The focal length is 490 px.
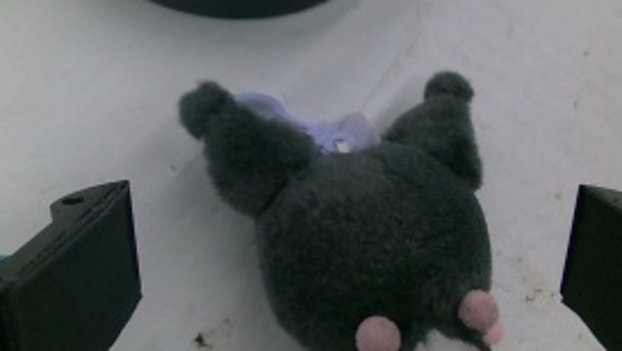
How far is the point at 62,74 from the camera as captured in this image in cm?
16.7

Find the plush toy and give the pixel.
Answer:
(377, 249)

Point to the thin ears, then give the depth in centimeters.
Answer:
[228, 135], 13.3 centimeters

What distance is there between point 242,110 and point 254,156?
0.046 feet

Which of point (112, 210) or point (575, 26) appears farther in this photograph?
point (575, 26)

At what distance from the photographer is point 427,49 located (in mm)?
198

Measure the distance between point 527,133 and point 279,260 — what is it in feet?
0.40

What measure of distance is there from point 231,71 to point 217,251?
66 millimetres

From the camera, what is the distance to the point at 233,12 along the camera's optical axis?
0.18 m

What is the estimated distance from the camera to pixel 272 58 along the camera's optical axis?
0.606ft

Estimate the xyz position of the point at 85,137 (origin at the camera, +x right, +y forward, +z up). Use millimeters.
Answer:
(-75, 162, 13)

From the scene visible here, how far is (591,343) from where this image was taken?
17.1cm

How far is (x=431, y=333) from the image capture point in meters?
0.11

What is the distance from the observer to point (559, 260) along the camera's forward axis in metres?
0.18

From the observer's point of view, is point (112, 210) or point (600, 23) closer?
point (112, 210)

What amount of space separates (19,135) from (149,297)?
0.07m

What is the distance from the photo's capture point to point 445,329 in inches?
4.52

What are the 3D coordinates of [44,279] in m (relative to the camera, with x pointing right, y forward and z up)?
(-0.035, 0.064, -0.014)

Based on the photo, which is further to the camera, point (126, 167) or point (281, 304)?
point (126, 167)
